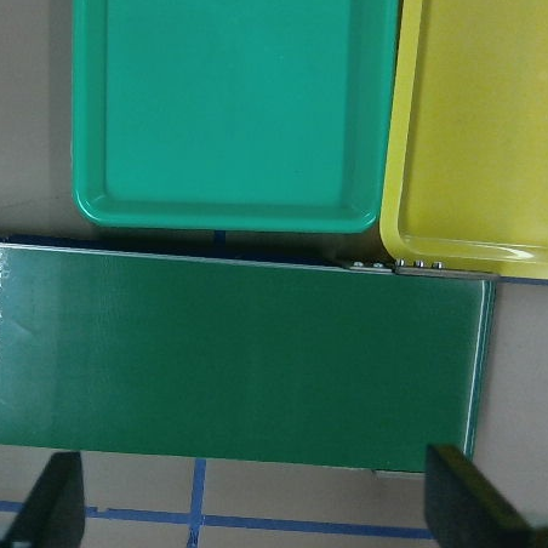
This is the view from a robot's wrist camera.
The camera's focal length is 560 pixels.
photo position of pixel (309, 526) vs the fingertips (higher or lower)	lower
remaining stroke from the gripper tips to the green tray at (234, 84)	325 millimeters
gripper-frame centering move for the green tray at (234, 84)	8 millimeters right / 165 millimeters up
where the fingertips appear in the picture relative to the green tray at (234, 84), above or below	below
